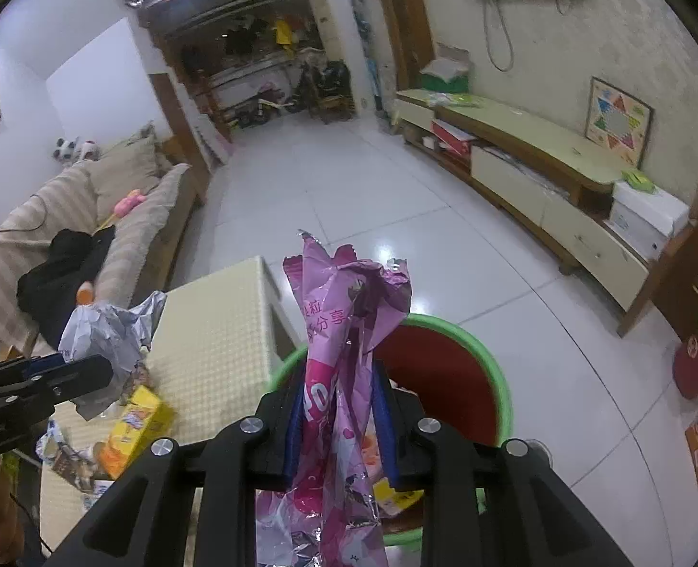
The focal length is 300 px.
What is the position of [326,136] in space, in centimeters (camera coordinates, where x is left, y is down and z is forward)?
(20.1, -136.9, 249.3)

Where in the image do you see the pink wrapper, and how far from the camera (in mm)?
(343, 359), 104 mm

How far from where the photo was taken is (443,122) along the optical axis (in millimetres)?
1338

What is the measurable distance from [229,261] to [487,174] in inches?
50.26

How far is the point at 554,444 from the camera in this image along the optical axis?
0.53m

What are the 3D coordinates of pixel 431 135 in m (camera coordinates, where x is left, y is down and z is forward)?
(-0.493, -0.880, 1.544)

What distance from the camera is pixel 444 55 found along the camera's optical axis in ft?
4.87

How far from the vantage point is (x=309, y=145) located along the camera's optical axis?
2.37m

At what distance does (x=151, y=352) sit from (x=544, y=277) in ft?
3.81

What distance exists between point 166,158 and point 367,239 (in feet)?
5.03

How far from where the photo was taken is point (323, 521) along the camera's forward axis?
75 mm

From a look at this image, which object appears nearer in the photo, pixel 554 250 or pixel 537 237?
pixel 554 250

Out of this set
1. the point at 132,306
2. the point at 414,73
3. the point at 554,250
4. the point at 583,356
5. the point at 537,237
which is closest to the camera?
the point at 583,356

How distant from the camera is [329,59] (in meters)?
2.62

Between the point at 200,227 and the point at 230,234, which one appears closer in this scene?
the point at 230,234

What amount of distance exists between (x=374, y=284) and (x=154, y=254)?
4.021 feet

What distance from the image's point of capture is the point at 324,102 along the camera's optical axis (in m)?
2.67

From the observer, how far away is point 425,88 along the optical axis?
1.64 meters
